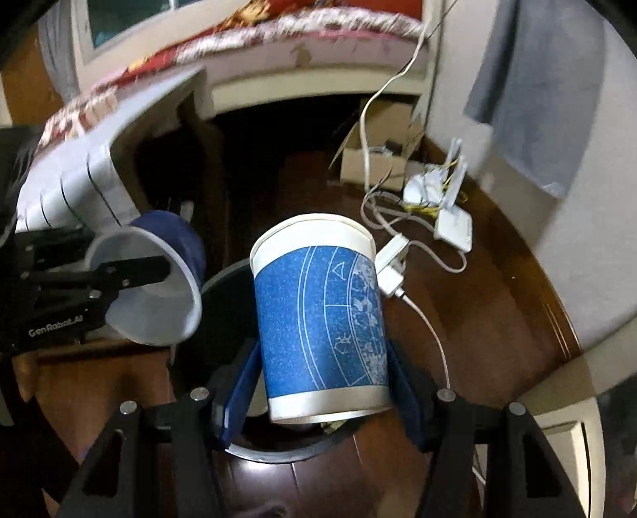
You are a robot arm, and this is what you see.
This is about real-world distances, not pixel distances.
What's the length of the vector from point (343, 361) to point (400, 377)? 2.3 cm
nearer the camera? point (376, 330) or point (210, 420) Point (210, 420)
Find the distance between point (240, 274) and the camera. 31.4 cm
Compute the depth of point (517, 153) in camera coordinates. 32.6 cm
